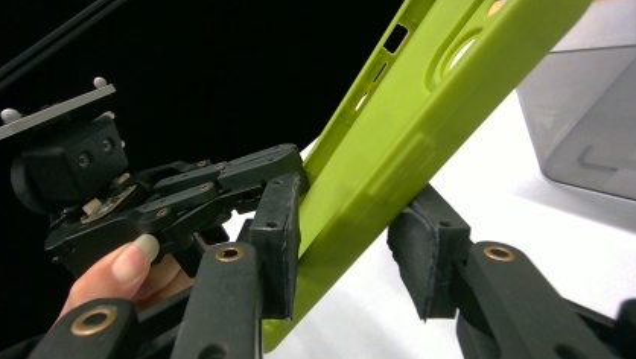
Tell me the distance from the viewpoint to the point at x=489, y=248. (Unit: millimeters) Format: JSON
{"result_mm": 76}
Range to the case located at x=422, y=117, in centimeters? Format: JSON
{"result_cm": 8.1}
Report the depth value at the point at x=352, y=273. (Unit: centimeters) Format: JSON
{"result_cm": 25.9}
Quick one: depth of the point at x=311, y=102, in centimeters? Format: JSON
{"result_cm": 121.9}
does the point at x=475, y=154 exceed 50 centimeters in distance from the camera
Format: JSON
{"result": false}
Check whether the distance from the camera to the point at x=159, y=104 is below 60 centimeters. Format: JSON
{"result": false}
